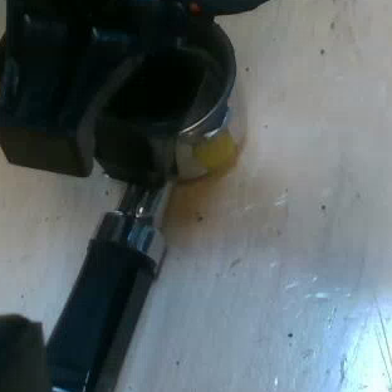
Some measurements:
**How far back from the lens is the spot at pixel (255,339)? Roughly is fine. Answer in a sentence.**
The camera's distance to the spot at pixel (255,339) comes out to 0.28 metres.

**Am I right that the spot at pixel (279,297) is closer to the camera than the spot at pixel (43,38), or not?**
nope

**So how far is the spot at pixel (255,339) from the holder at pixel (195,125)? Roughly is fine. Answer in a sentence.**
The distance from the spot at pixel (255,339) to the holder at pixel (195,125) is 0.08 metres.

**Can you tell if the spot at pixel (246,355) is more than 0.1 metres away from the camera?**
yep

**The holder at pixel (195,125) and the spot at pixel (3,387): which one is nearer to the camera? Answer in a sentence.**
Of the spot at pixel (3,387) and the holder at pixel (195,125), the one nearer the lens is the spot at pixel (3,387).

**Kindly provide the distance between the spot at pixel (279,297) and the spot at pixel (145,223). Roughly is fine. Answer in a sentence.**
The spot at pixel (145,223) lies at a distance from the spot at pixel (279,297) of about 0.06 metres.

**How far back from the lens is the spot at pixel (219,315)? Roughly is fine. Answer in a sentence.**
The spot at pixel (219,315) lies at roughly 0.28 metres from the camera.

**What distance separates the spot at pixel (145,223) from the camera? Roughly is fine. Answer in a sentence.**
The depth of the spot at pixel (145,223) is 0.29 metres.

